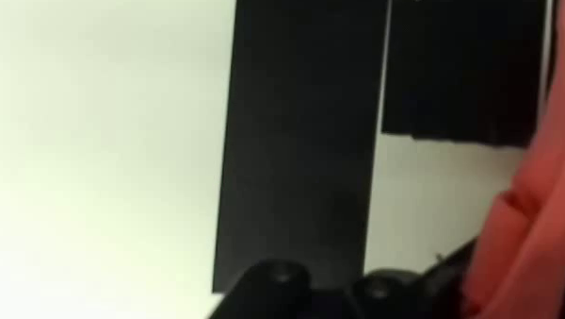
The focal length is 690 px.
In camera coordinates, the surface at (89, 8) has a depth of twenty-four centimetres.
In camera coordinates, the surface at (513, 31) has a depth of twenty-two centimetres.
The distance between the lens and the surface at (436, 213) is twenty-two centimetres.
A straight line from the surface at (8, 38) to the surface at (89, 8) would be three centimetres long.
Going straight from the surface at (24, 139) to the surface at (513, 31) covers seventeen centimetres.
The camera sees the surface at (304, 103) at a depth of twenty-three centimetres.
